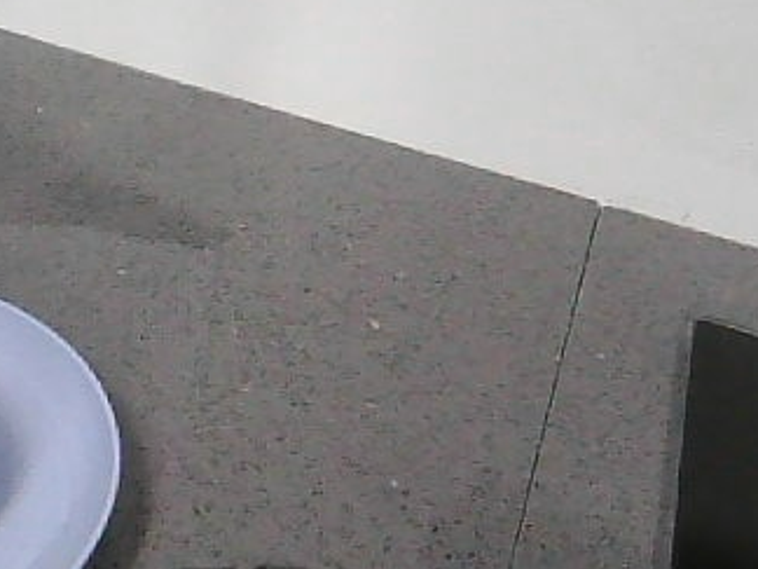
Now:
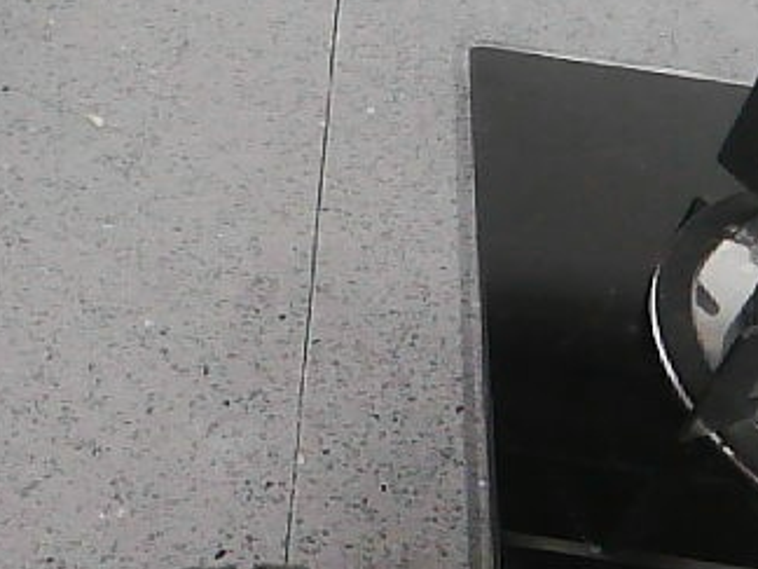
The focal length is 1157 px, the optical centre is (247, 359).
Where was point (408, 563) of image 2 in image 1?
out of view
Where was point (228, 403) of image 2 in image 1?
[449, 557]
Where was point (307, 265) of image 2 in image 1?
[529, 466]
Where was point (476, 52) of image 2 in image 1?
[699, 325]
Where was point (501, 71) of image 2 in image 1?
[720, 344]
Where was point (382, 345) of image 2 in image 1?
[584, 540]
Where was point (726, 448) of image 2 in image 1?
out of view
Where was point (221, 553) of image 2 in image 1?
out of view
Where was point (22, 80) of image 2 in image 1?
[320, 286]
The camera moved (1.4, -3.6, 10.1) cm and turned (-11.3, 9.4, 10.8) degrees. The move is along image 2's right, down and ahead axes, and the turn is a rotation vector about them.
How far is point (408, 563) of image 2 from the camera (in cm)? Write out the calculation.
In image 1: out of view, so can't triangulate
Estimated depth ≈ 33.9 cm
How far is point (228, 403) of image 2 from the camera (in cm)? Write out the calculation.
In image 1: (449, 557)
Lens distortion: small
Corrected for the turn = (449, 557) rotated by (11.3, -9.4, -10.8) degrees = (268, 304)
Shift in y = 304 − 403 = -99 px
Pixels from centre = 304 − 359 = -55 px
Depth = (focal length × move down − pixels from centre × move ahead) / shift = (1157 × (-3.6) − (-55) × 10.1) / (-99) = (-4165.2 − (-555.5)) / (-99) = -3609.7 / (-99) = 36.5 cm
